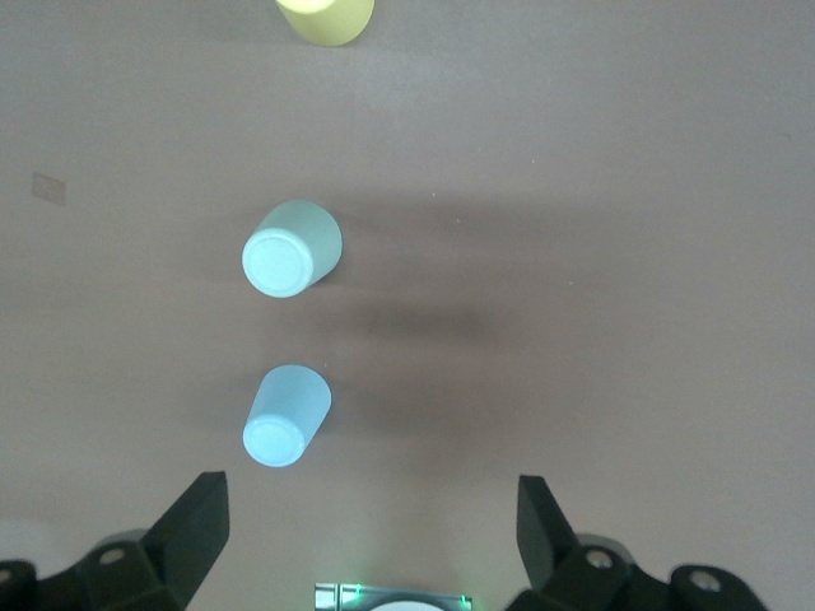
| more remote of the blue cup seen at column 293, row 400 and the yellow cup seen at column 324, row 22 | blue cup |
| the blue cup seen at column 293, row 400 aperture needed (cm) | 6.3 |
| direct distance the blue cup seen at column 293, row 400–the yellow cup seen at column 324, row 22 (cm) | 31.5 |
